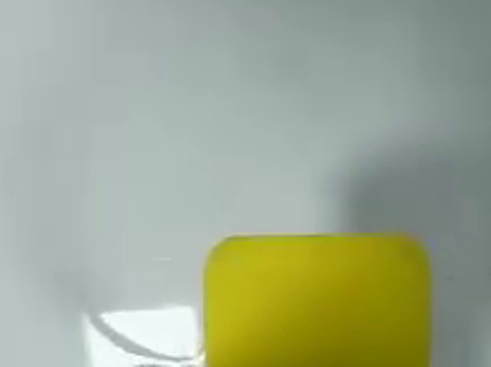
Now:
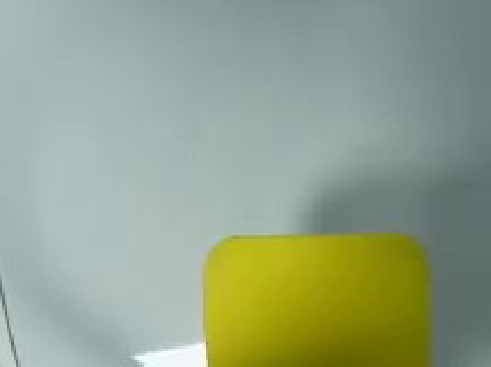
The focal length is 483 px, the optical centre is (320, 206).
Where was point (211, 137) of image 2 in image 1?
[18, 219]
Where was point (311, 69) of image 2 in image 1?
[90, 170]
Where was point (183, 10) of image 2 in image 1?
[12, 101]
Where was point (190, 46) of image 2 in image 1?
[12, 136]
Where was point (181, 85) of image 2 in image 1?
[3, 171]
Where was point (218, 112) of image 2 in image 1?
[24, 199]
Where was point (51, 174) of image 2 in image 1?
out of view
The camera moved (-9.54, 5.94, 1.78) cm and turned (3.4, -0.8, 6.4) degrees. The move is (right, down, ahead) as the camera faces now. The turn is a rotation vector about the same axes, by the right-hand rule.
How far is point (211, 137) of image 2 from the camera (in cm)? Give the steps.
Match in image 1: (18, 219)
Lens distortion: too large to triangulate
Depth ≈ 17.7 cm
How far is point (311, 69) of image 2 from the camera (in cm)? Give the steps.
Match in image 1: (90, 170)
Lens distortion: too large to triangulate
Depth ≈ 17.8 cm
